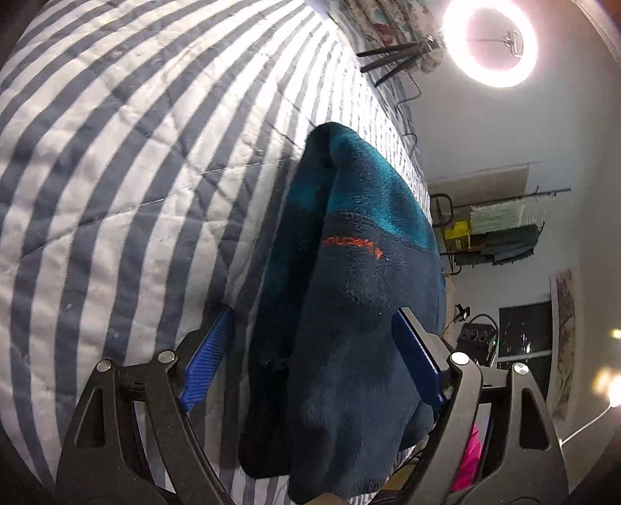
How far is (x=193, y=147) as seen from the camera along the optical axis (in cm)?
10.7

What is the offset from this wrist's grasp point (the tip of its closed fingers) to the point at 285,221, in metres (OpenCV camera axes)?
(-0.016, -0.050, 0.014)

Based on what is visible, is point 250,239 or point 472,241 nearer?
point 250,239

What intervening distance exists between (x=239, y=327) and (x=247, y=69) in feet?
0.58

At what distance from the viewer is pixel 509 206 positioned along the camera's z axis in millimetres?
1605

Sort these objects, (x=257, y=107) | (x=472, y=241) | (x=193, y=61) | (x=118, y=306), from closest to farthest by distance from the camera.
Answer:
1. (x=118, y=306)
2. (x=193, y=61)
3. (x=257, y=107)
4. (x=472, y=241)

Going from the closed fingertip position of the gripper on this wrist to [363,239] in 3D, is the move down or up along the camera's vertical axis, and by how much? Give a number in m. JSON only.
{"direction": "up", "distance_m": 0.038}

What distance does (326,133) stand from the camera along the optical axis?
159 mm

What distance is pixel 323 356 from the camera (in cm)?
9.9

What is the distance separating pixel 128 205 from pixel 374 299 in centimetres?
12.5

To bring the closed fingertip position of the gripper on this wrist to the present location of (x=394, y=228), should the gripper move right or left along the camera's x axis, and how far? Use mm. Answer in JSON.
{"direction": "right", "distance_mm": 53}

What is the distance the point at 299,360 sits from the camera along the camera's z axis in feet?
0.33

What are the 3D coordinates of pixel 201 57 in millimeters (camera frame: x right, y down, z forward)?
(-72, -124, 106)

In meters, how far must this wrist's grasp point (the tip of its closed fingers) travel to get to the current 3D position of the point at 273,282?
0.03

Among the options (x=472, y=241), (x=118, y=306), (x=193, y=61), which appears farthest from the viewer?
(x=472, y=241)

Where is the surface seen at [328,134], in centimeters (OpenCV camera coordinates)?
(1.2, -8.1, 15.8)

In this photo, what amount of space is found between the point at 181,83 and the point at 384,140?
37.2 cm

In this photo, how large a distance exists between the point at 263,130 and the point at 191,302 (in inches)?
4.69

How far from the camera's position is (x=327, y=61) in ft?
0.84

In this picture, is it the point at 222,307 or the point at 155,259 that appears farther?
the point at 222,307

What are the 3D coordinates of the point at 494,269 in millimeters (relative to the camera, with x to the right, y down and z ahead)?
(2608, 313, 2646)

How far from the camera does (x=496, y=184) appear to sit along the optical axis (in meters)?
1.91

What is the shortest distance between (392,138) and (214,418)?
53.8 cm

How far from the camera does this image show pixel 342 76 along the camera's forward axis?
0.29 metres

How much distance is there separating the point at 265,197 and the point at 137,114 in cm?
9.3

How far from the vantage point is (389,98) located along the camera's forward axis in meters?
0.64

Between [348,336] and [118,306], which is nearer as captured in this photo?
[118,306]
